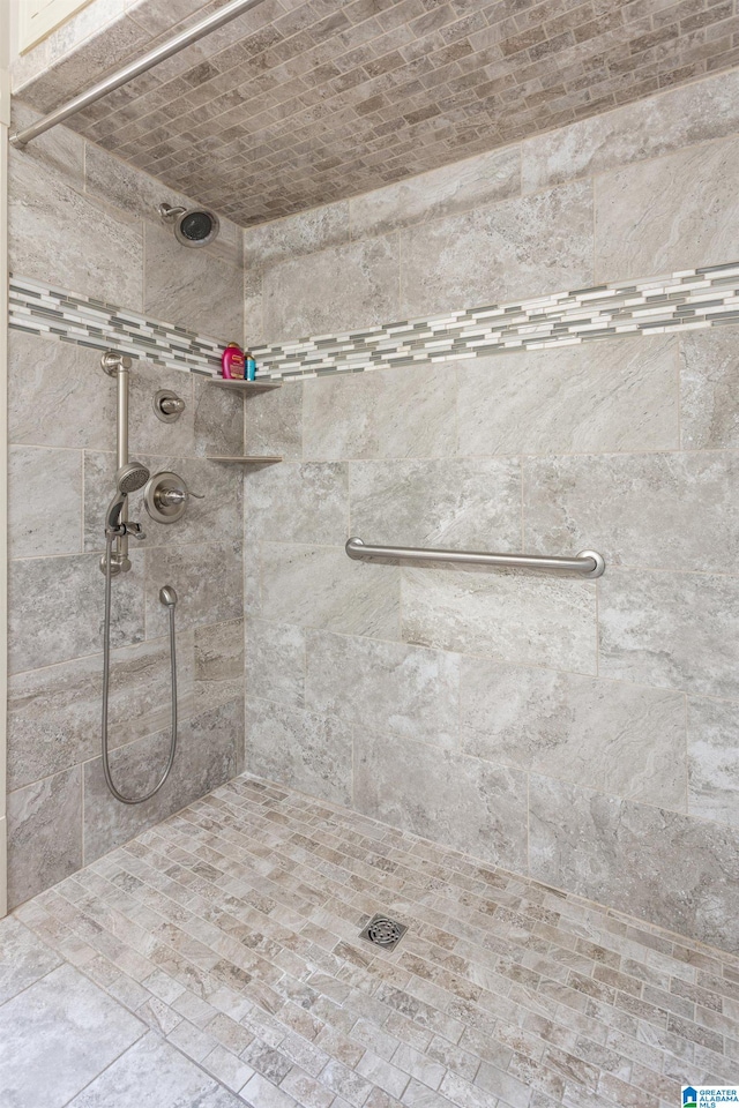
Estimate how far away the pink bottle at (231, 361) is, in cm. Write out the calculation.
Edges: (233, 343), (233, 380)
Actual size ≈ 13.5 cm
Size in pixels = 380 - 343 = 37 px
Focal length ≈ 580 px
Depth = focal length · actual size / size in pixels = 580 · 13.5 / 37 = 211.6 cm
